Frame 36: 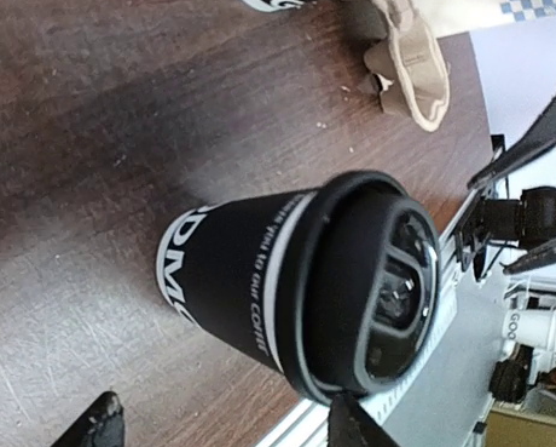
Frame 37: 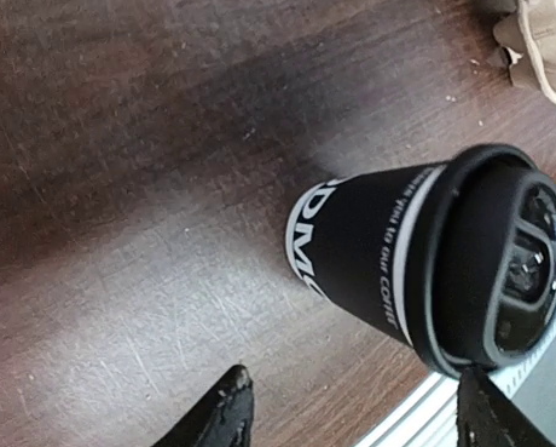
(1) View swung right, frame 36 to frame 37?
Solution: no
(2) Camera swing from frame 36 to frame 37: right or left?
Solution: left
